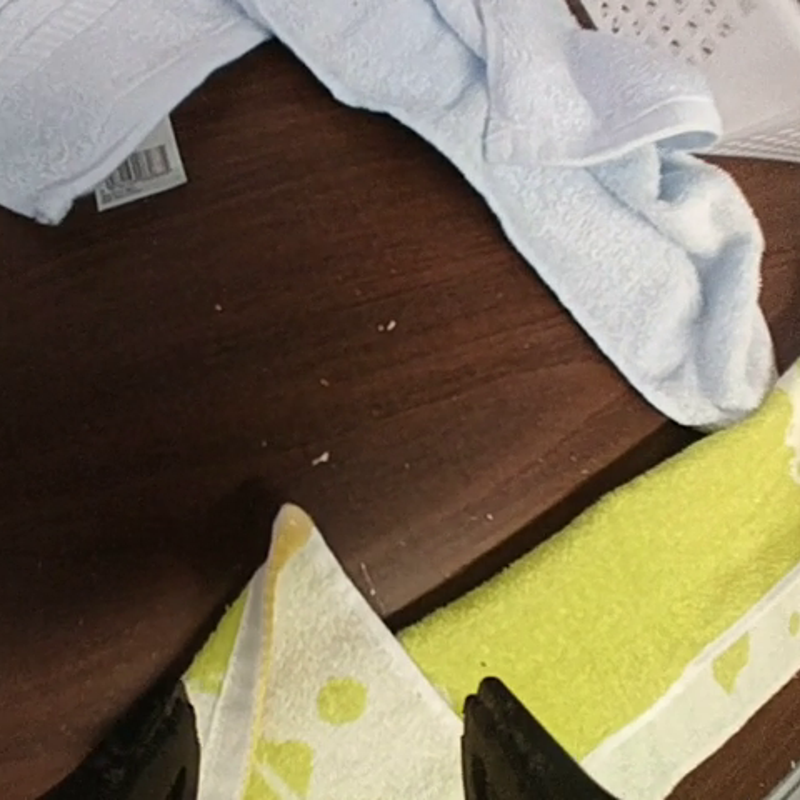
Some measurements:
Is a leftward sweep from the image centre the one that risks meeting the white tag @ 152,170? yes
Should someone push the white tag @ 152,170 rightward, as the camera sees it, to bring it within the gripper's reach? yes
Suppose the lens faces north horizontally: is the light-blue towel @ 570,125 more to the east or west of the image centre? east
